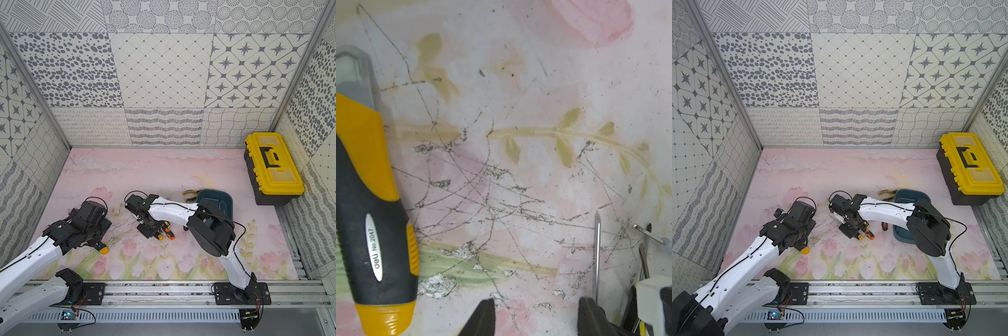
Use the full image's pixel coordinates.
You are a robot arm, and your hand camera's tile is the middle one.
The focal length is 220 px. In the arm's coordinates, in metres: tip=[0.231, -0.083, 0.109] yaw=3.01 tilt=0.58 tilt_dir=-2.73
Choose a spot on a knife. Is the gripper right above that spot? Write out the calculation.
Knife: pixel (368, 213)
Where the gripper would land: (479, 234)
Gap right in the picture ≈ -0.066 m
Gap up in the picture ≈ 0.032 m
Picture right, in the arm's axes = (cos(yaw), sin(yaw)) = (cos(3.01), sin(3.01)) = (-0.991, 0.131)
Picture up, in the arm's axes = (-sin(yaw), cos(yaw)) = (-0.131, -0.991)
Move = gap right × picture right + gap up × picture up = -0.066 × (-0.991, 0.131) + 0.032 × (-0.131, -0.991) = (0.061, -0.040) m
New position = tip + move = (0.231, -0.083) + (0.061, -0.040) = (0.292, -0.123) m
Length of the move = √(0.061² + (-0.040)²) = 0.073 m
Lined up (within 0.02 m)? 0.073 ≥ 0.02, so no
